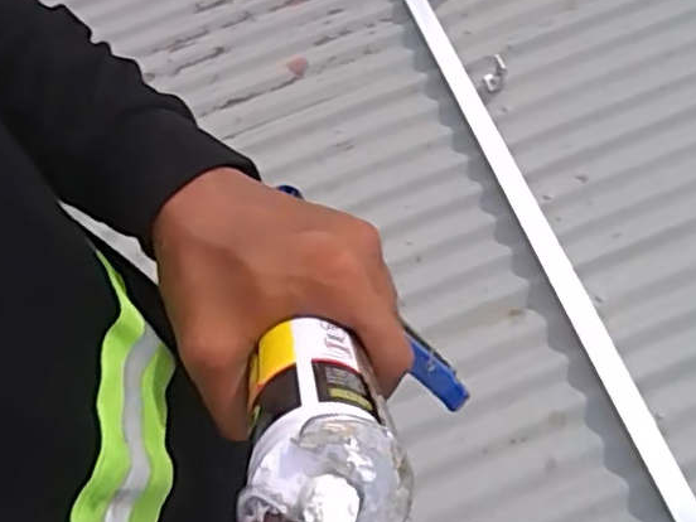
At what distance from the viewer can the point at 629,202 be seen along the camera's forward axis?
56.35 inches

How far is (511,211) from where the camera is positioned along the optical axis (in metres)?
1.47

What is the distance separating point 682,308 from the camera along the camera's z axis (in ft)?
4.44

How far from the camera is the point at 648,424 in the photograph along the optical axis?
4.201 ft

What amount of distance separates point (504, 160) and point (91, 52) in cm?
118.6

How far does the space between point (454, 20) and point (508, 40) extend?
143mm

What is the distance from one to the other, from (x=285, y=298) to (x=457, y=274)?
3.887ft

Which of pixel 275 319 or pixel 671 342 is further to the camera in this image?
pixel 671 342

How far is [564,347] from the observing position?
1.36 meters

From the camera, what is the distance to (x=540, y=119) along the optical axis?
1.51 metres

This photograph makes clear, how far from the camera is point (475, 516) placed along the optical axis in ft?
4.37

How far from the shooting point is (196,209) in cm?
33.8

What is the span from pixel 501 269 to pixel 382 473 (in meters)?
1.24

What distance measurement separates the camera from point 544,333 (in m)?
1.39

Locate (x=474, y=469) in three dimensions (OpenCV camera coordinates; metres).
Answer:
(0.224, 0.347, 1.352)

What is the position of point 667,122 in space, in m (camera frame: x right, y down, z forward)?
(0.657, -0.280, 1.451)

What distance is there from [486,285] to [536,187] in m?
0.22

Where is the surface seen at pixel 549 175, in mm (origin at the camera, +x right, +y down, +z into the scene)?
(406, -171, 1461)
